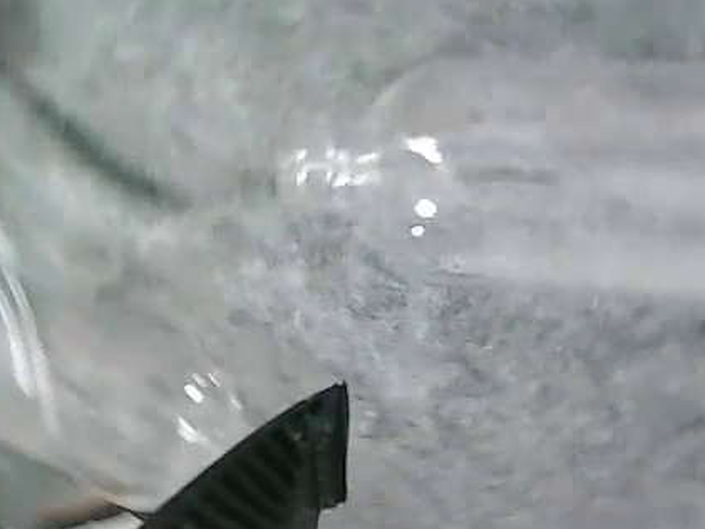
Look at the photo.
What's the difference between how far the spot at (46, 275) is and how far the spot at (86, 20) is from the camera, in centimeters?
3.6 cm
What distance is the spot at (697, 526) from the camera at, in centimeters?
20.4 cm
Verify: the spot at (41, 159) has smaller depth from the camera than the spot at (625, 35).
no
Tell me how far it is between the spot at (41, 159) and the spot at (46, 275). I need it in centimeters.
3.2 cm
